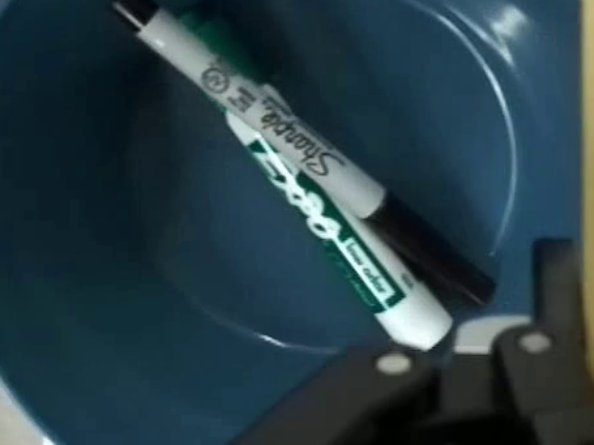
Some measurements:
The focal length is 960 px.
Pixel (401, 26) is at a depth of two hundred seventy-seven millimetres.
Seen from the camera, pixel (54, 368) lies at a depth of two hundred sixty-six millimetres.
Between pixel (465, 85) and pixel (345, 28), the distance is thirty-nine millimetres.
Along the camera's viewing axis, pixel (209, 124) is two hundred ninety-four millimetres out.
